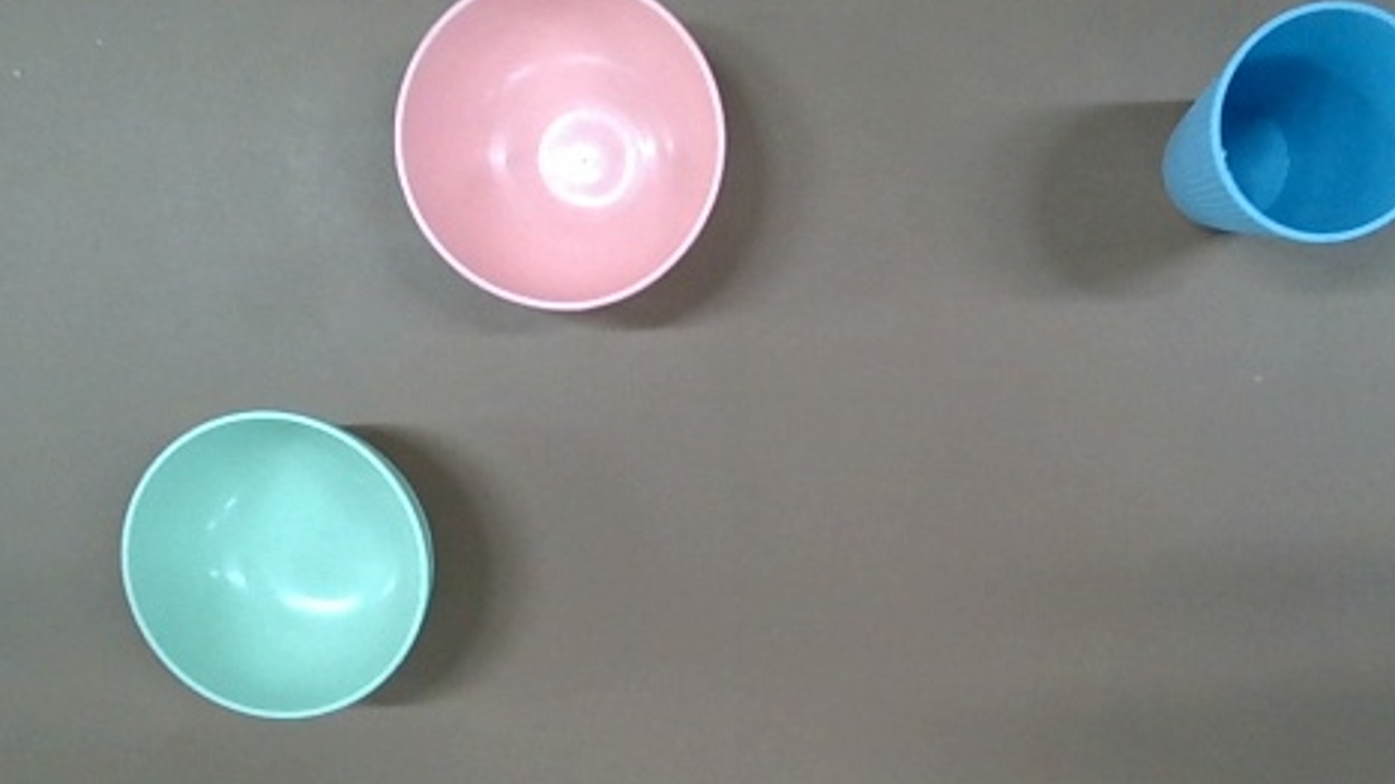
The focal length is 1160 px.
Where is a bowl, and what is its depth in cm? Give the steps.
Position in the image: (558, 115)
Edges: (396, 139), (722, 139)
Apparent size = 722 - 396 = 326 px
Real size ≈ 13.5 cm
Depth = focal length × real size / apparent size = 1160 × 13.5 / 326 = 48.0 cm
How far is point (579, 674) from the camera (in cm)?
55.5
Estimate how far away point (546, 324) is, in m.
0.533
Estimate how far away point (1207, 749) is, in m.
0.546
